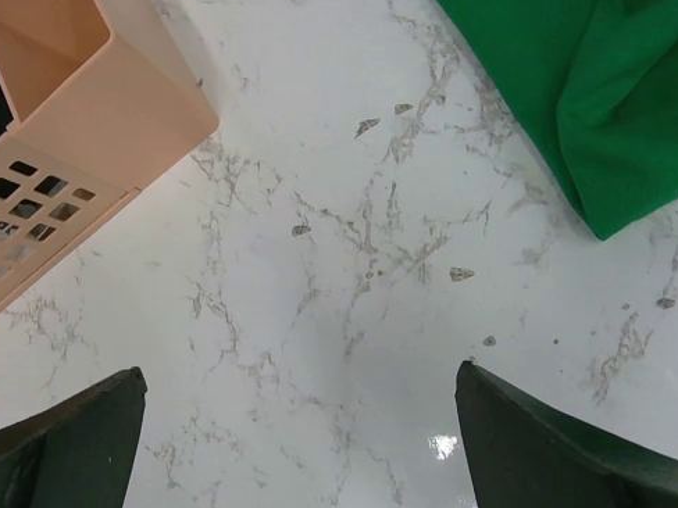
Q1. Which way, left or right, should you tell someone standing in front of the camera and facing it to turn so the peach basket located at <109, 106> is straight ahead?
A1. right

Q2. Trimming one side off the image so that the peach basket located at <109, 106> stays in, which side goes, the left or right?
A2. right

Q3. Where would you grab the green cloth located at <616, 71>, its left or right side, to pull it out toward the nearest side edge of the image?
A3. right

